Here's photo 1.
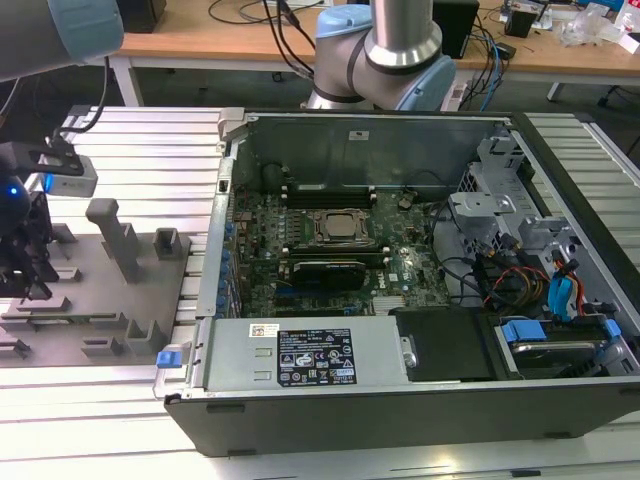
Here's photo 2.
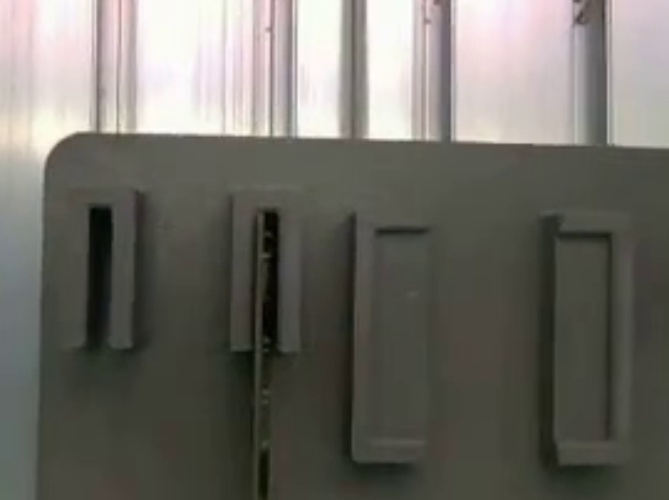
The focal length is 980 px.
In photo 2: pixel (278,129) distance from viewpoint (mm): 244
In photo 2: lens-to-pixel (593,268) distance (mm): 234
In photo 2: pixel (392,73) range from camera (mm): 247
